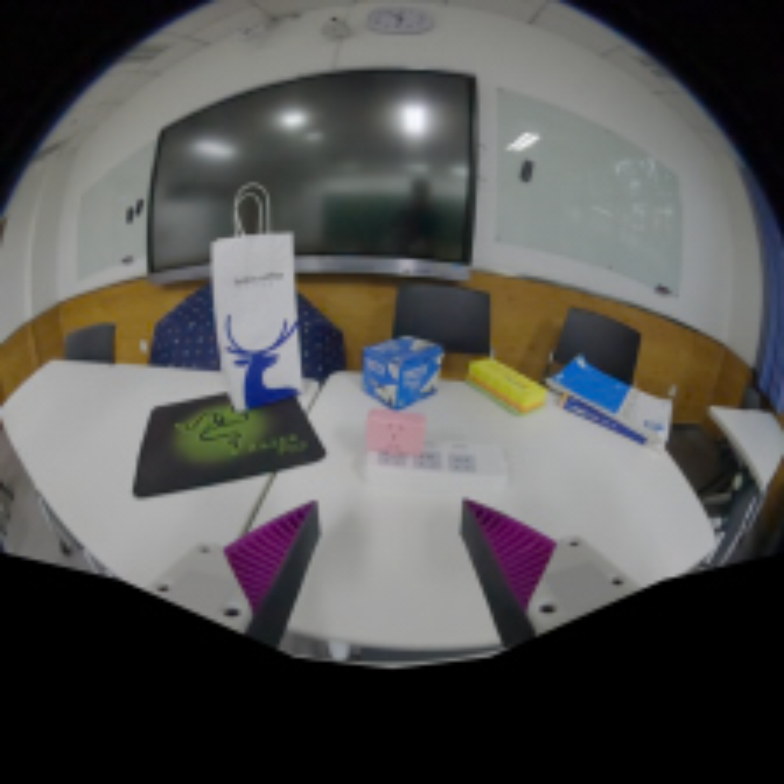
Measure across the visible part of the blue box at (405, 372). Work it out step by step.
Actual span ≈ 13.0 cm
Edge pixels: (365, 372), (439, 372)
Span in the image = 439 − 365 = 74 px
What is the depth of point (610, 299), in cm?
140.1
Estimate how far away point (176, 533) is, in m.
0.250
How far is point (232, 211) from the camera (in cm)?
118.9
